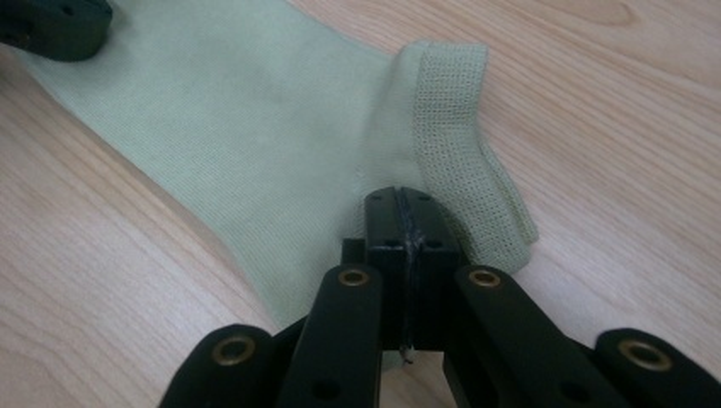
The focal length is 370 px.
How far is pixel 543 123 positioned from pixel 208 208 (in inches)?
4.53

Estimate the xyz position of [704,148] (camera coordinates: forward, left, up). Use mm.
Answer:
(124, -116, 18)

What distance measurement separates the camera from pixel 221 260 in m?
0.114

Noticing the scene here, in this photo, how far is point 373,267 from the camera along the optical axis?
2.99 inches

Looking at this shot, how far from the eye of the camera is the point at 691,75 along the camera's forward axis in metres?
0.131

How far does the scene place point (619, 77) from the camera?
131mm

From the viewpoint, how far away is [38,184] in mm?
121

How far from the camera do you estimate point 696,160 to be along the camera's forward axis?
122 mm

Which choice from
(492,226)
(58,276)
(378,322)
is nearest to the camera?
(378,322)

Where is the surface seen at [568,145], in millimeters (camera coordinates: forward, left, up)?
(124, -70, 20)

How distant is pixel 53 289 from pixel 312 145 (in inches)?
3.57

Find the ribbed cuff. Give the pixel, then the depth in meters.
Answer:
[451,111], 0.095 meters

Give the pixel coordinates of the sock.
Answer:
(247, 102)

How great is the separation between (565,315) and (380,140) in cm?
7.6

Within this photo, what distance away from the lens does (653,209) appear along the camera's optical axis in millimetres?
118

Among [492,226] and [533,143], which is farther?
[533,143]

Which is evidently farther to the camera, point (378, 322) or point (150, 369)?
point (150, 369)

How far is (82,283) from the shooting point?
11.2cm

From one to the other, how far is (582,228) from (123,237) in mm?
145
